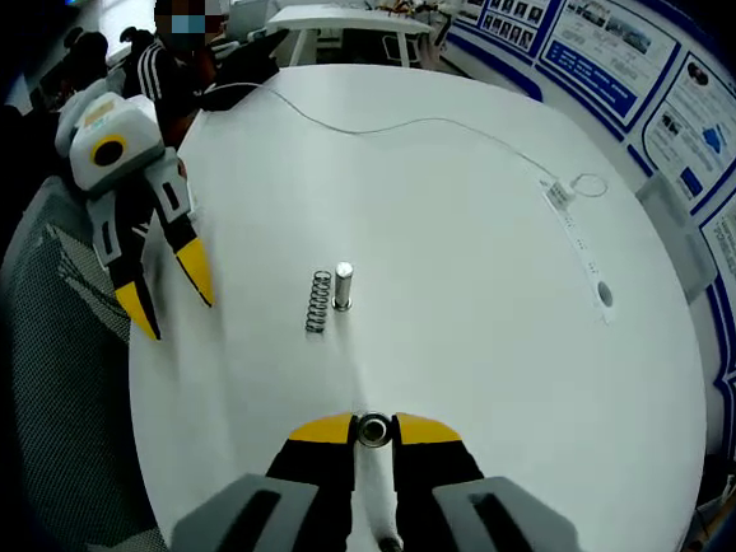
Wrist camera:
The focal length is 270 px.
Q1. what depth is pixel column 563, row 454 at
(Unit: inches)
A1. About 6.9 in from the camera.

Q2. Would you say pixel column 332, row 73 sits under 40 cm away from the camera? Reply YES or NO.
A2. NO

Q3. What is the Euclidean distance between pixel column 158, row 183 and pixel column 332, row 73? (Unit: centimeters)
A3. roughly 53.1 cm

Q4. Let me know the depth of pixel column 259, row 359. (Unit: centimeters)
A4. Around 19.9 cm.

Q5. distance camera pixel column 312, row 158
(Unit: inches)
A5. Roughly 12.6 in from the viewpoint.

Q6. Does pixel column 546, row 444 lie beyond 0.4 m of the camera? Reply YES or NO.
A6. NO

